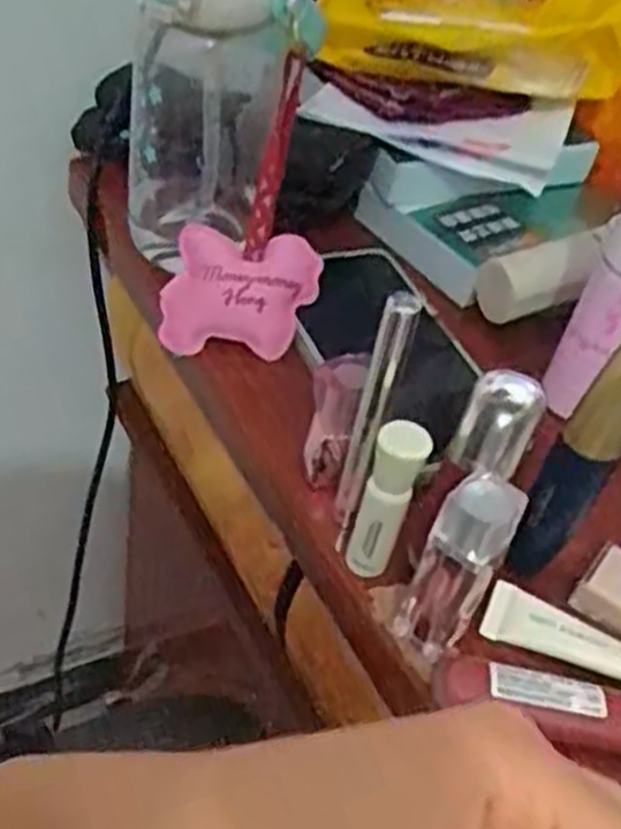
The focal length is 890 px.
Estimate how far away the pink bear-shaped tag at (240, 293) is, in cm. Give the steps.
Edges: (160, 293), (318, 293)
Real size ≈ 8.1 cm
Size in the image = 318 − 160 = 158 px
Depth = focal length × real size ÷ size in the image = 890 × 8.1 ÷ 158 = 45.6 cm
